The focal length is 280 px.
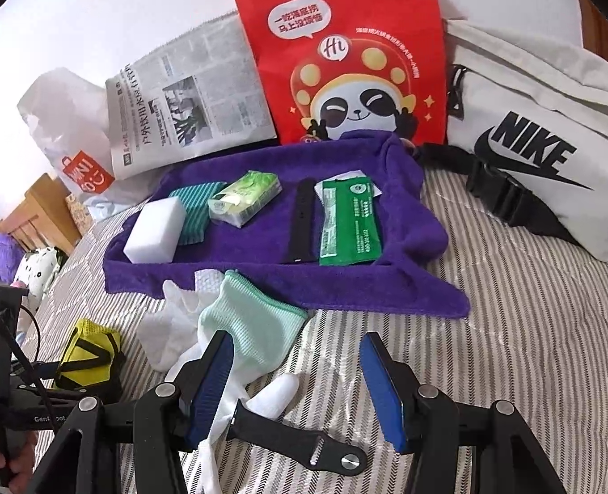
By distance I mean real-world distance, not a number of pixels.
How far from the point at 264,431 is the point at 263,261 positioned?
15.3cm

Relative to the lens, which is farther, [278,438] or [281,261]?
[281,261]

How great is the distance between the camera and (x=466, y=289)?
192mm

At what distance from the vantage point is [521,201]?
202mm

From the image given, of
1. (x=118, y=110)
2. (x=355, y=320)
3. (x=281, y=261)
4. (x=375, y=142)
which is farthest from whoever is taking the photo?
(x=118, y=110)

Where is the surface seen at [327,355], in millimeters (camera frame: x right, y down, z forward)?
(17, 76, 184)

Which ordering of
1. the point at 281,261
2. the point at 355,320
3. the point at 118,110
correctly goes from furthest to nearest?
the point at 118,110, the point at 281,261, the point at 355,320

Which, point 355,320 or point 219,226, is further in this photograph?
point 219,226

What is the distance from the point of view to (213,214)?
0.301 meters

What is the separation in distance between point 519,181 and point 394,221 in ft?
0.520

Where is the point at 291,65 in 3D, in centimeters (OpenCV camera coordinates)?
(-1.4, -22.5, 28.5)

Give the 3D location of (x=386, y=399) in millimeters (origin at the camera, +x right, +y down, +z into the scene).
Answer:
(28, 49, 78)

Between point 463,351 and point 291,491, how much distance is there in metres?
0.149

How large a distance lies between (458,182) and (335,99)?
0.582 feet

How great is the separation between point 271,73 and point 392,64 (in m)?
0.149

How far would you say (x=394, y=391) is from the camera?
2.91 inches

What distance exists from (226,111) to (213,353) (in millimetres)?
349

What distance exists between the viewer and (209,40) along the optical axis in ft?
0.887

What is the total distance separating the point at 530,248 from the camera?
0.200m

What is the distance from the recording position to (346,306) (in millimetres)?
201

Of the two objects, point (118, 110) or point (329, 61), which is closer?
point (329, 61)

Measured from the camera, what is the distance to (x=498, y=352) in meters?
0.150

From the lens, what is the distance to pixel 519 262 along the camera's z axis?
0.637 ft
